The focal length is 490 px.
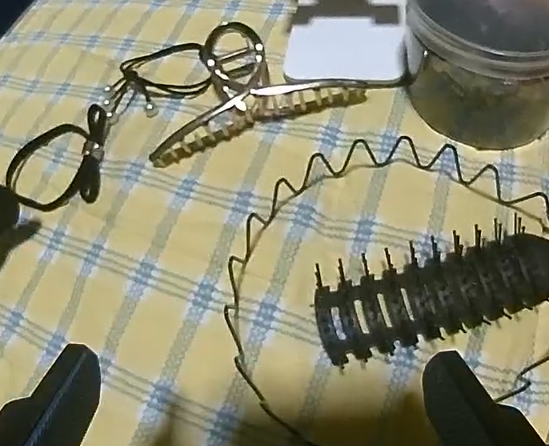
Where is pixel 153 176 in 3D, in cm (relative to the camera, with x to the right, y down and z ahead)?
(-5.9, -2.3, 23.5)

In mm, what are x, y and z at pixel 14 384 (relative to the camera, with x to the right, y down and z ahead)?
(-119, 75, 195)

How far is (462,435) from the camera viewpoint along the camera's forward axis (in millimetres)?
88

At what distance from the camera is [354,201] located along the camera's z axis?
0.696 ft

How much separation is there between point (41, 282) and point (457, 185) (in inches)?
7.87

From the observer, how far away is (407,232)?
0.660ft

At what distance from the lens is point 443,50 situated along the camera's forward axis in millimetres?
183

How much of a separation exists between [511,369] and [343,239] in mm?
88

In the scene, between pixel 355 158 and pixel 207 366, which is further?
pixel 355 158

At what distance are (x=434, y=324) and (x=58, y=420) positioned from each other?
13.9 centimetres

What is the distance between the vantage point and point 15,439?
73 mm

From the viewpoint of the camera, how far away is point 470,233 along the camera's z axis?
19.7 centimetres

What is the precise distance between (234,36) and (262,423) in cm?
21.4

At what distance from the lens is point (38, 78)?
29.2cm

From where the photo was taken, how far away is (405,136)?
224mm

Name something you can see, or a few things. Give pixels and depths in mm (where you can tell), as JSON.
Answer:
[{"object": "thin black zigzag wire headband", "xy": [335, 172]}, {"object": "black vented hairbrush", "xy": [441, 295], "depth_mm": 182}]

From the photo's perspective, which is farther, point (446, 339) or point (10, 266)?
point (10, 266)

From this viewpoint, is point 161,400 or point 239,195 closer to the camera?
point 161,400
